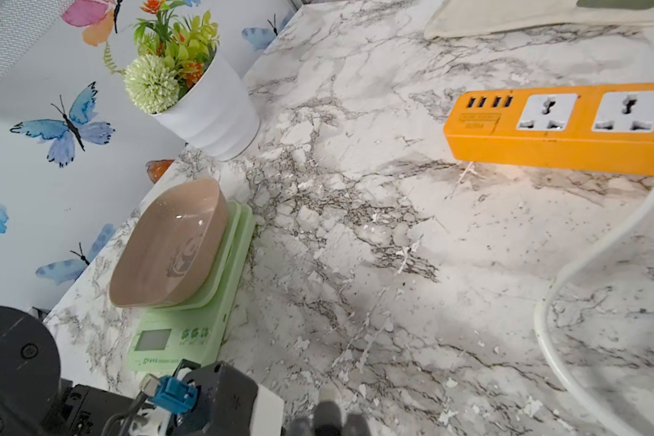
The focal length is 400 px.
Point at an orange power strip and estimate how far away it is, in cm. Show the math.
Position in the image: (567, 131)
Opposite edges: (569, 86), (569, 170)
Size in the image = 170 - 86 = 84 px
Real size: about 5.8 cm
Depth = focal length * real size / size in the image = 400 * 5.8 / 84 = 27.6 cm
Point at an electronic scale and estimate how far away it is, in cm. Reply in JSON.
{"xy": [189, 328], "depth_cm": 41.0}
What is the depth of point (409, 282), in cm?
32.3
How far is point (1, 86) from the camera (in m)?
0.603
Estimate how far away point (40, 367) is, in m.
0.156
